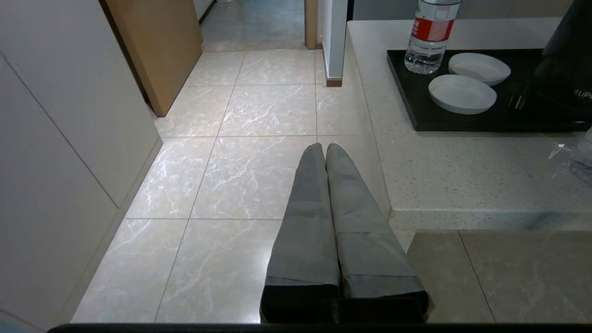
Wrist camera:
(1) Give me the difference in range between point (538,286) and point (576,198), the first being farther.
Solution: 0.75 m
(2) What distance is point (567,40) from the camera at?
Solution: 0.43 m
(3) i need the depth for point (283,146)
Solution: 1.79 m
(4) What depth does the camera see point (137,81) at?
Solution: 1.91 m
